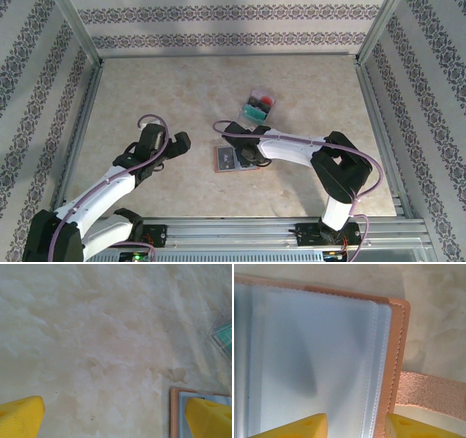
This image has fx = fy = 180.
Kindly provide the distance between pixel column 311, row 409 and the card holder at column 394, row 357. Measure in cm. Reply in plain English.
They're about 5.6 cm apart.

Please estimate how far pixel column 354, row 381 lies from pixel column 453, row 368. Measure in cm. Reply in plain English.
Straight line: 6.6 cm.

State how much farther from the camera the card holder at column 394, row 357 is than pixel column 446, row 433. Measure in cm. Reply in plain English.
Estimated 3.5 cm.

